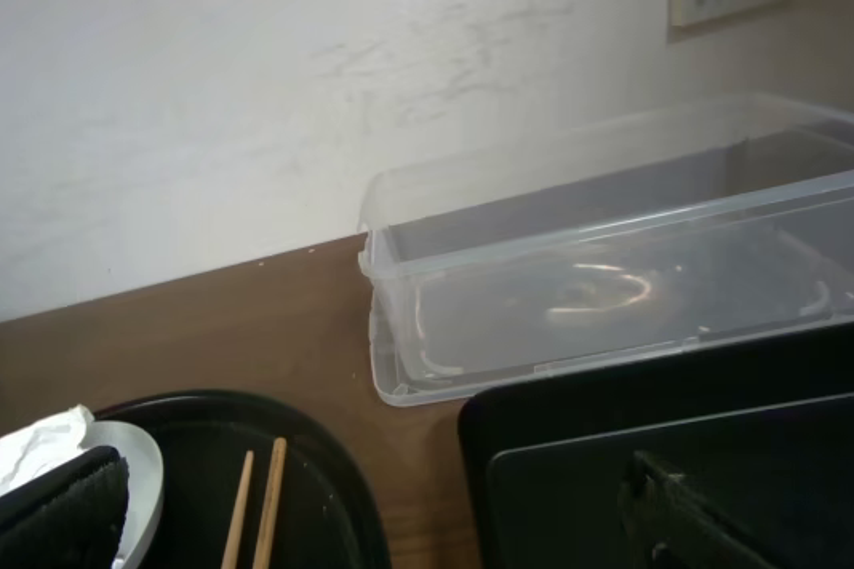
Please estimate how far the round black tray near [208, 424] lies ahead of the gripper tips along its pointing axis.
roughly 231 mm
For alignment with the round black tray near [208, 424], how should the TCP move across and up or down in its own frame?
left 120 mm; down 180 mm
